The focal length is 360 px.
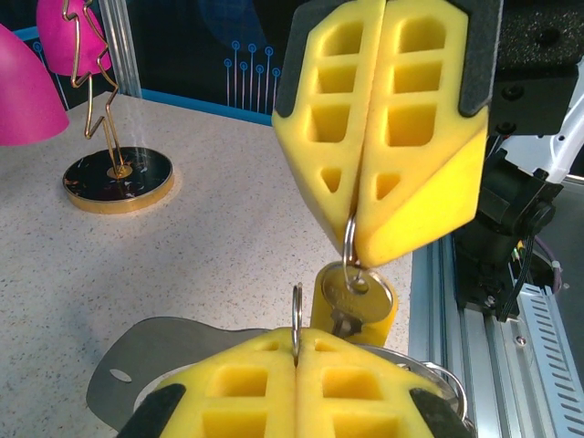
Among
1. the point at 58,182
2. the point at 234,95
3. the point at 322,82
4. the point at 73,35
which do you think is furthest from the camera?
the point at 234,95

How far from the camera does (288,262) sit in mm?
455

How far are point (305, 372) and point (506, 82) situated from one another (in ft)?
0.36

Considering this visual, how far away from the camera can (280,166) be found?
0.63 metres

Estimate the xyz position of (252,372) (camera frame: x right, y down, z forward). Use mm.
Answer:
(-8, 31, 72)

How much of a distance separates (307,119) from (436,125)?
3.0cm

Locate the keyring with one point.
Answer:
(297, 315)

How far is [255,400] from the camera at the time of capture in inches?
2.38

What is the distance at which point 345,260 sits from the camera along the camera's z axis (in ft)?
0.25

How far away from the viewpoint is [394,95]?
80 millimetres

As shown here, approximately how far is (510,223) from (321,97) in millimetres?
390

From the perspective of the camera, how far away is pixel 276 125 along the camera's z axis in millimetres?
90

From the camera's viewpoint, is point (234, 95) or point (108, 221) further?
point (234, 95)

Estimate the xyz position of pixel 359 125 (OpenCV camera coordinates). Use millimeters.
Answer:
(15, -21, 81)

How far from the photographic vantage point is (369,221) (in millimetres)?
74

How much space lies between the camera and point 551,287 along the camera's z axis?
0.46m

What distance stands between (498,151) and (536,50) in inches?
13.39

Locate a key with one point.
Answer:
[356,294]

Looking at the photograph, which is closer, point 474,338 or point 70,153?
point 474,338
